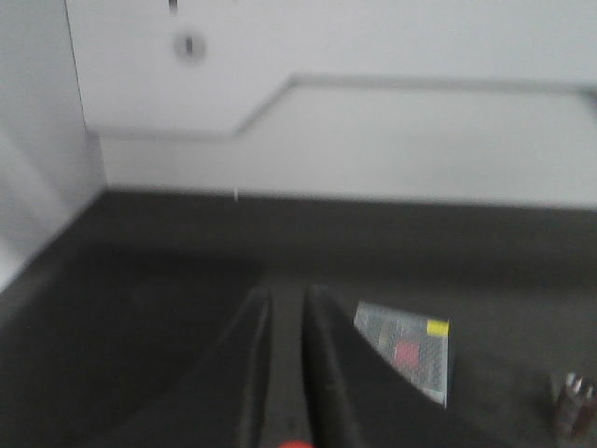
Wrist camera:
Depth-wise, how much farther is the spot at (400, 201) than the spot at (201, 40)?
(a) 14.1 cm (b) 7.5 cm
(a) 14.1 cm
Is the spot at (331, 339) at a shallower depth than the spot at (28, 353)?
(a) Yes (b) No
(a) Yes
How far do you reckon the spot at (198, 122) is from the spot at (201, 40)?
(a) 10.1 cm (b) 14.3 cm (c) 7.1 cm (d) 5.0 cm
(b) 14.3 cm
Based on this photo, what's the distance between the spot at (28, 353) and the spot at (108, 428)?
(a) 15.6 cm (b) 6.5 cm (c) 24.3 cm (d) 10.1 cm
(a) 15.6 cm
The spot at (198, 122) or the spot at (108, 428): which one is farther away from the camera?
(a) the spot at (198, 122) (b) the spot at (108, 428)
(a) the spot at (198, 122)
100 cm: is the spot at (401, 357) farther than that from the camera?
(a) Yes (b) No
(b) No
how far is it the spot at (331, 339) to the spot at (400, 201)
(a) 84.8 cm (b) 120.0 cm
(a) 84.8 cm
